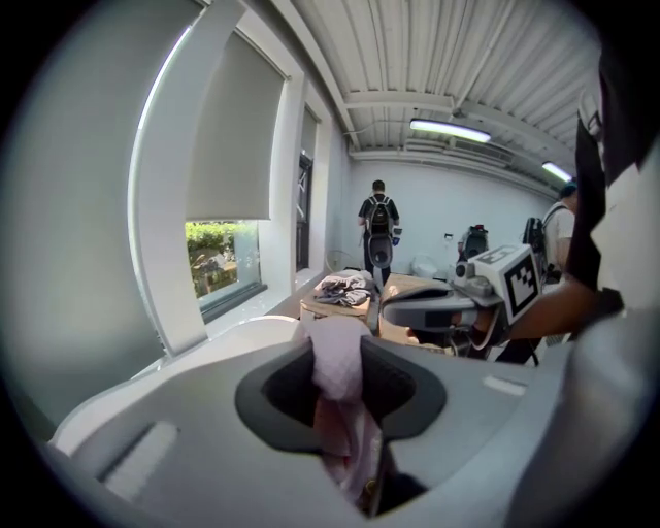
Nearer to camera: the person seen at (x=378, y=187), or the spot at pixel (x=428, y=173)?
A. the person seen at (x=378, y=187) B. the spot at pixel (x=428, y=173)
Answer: A.
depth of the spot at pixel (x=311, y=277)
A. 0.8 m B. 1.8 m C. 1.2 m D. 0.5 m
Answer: B.
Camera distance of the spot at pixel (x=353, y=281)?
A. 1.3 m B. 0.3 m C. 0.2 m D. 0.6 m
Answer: A.
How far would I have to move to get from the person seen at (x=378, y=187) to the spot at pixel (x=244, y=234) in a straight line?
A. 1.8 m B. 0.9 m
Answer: A.
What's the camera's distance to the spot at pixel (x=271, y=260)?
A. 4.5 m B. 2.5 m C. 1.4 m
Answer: C.
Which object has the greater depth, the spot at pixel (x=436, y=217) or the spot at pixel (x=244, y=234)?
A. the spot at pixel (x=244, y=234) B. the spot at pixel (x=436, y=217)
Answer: B.
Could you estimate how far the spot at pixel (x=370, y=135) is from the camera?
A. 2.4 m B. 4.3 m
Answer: A.
